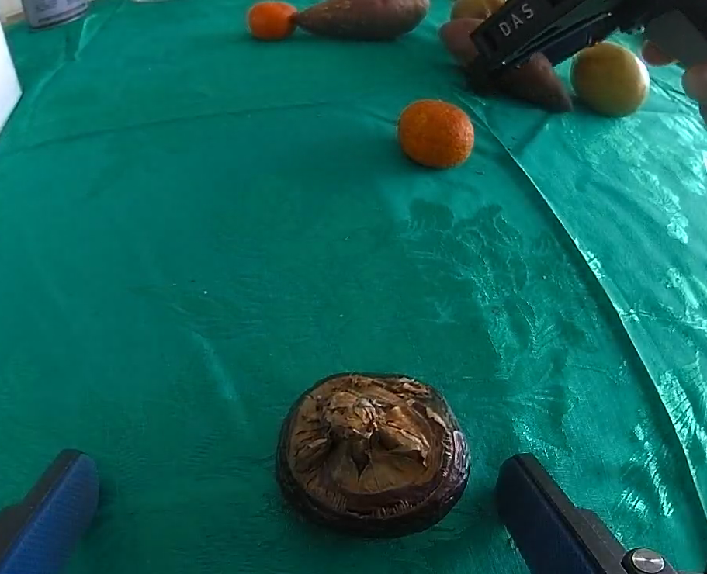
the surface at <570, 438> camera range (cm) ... 12.4
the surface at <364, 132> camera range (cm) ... 21.3
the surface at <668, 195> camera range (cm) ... 21.7
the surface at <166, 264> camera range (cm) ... 15.2
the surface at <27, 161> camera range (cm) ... 18.9
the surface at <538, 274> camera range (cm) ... 16.5
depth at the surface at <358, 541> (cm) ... 10.2
